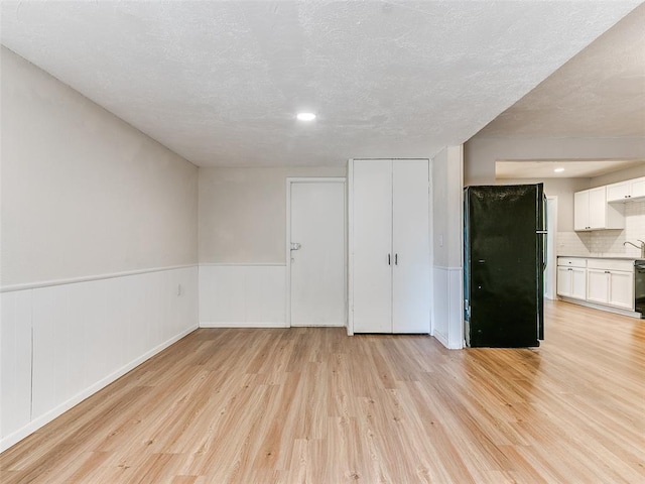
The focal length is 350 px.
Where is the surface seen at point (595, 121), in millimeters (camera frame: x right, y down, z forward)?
(2788, -1232, 3584)

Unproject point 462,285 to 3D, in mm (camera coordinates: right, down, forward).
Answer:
(1495, 469, 3752)

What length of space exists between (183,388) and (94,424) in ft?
2.03

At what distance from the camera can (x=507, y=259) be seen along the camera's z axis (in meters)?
3.66

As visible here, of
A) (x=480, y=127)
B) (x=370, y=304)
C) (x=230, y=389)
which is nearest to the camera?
(x=230, y=389)

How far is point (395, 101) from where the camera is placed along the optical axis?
2.53 m

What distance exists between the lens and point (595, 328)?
452 cm

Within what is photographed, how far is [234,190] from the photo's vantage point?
482cm

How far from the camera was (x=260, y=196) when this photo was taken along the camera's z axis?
15.8 ft

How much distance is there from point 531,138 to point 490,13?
3.12 metres

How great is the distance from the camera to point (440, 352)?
11.7 ft

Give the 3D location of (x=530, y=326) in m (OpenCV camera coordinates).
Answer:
(2.17, 0.88, 3.65)

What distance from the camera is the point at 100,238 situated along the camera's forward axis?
8.75 ft

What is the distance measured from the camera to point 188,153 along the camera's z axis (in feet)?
13.3

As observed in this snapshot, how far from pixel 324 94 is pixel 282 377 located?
2212mm

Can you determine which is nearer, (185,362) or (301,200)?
(185,362)

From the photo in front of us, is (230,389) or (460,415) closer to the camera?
(460,415)

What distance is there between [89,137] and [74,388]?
5.77ft

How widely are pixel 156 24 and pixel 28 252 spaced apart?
1464 millimetres

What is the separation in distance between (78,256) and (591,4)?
3203mm

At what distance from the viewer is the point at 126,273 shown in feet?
9.86

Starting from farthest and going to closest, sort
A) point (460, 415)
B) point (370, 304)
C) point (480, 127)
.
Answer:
point (370, 304) > point (480, 127) > point (460, 415)

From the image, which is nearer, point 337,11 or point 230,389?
point 337,11
